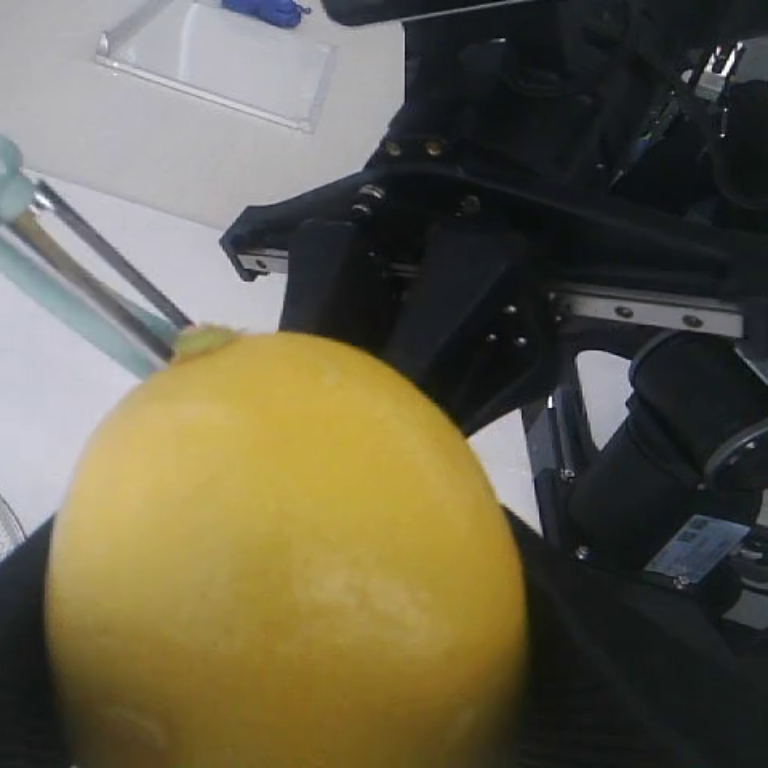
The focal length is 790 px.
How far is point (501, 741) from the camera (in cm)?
8.5
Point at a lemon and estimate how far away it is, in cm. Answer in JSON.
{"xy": [287, 591], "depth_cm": 7.4}
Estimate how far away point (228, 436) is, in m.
0.080
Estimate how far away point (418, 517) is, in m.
0.079
